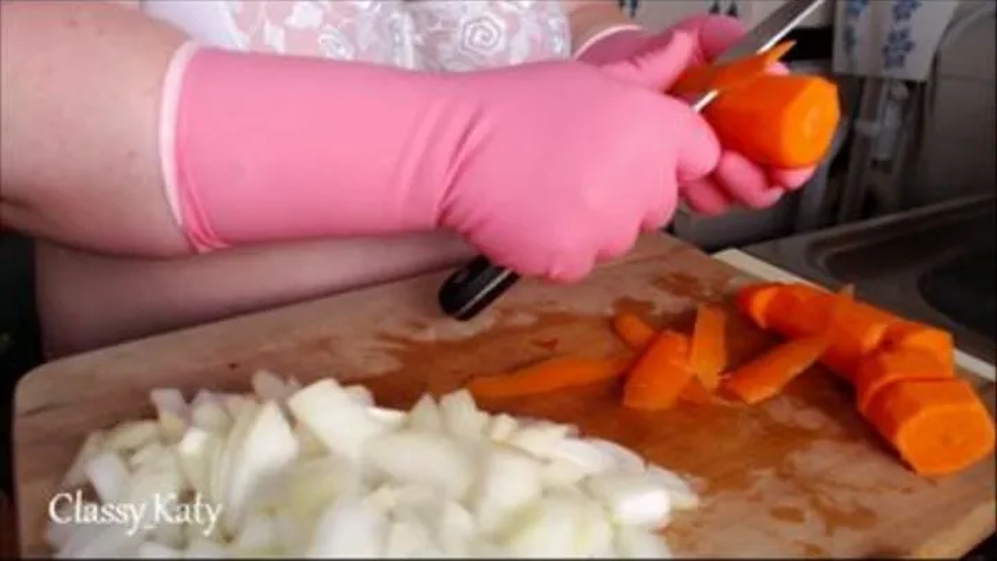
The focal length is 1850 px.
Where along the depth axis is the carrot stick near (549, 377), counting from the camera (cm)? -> 80.8 centimetres
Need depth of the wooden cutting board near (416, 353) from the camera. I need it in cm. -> 82.9 centimetres
